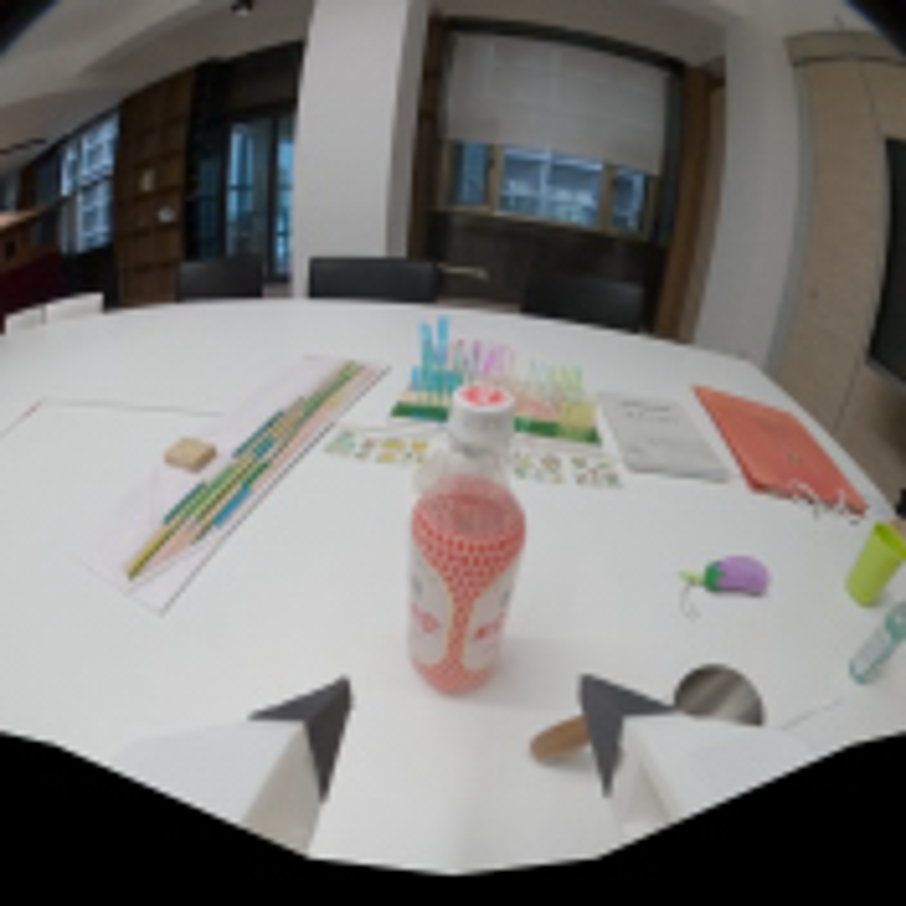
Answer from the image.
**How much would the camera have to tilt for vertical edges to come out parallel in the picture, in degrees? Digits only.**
32

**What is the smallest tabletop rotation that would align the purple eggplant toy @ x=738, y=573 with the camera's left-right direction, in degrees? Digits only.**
12

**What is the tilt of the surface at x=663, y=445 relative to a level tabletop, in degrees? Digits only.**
1

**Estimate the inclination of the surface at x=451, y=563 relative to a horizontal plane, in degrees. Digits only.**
81

